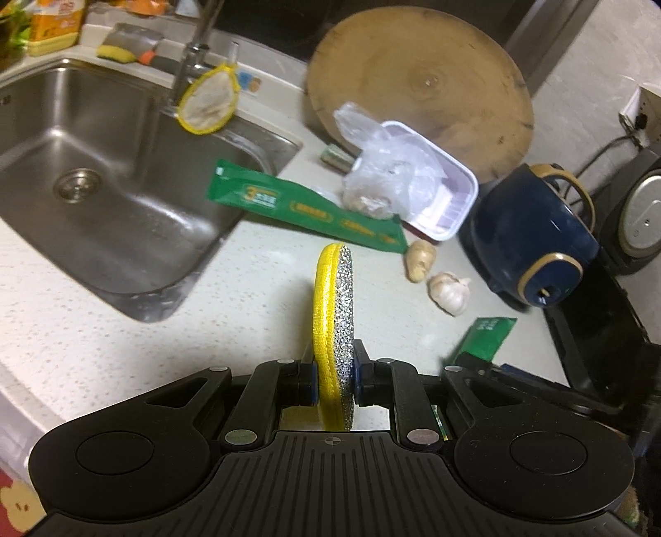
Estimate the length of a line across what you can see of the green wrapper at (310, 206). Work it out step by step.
Real size: about 3.6 cm
Opposite edges: (304, 227), (315, 193)
Size in the image = sqrt((315 - 304)^2 + (227 - 193)^2) = 36 px
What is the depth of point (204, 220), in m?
0.508
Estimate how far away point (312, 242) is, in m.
0.315
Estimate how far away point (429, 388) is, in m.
0.090
